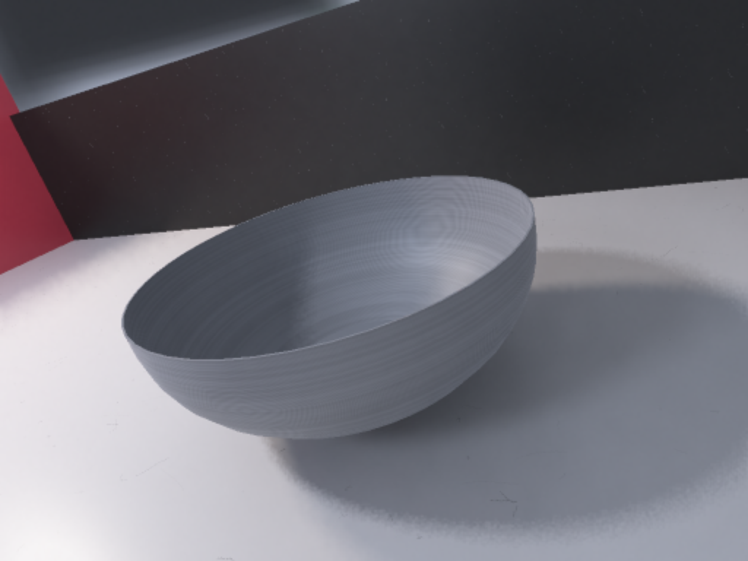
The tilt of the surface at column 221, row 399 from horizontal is 81 deg.
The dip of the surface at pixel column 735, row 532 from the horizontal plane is 0 deg.
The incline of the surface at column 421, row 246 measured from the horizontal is 56 deg.
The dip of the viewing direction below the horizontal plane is 24 deg.
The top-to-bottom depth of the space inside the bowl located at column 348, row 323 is 83 millimeters.
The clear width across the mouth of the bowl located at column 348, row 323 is 217 millimeters.
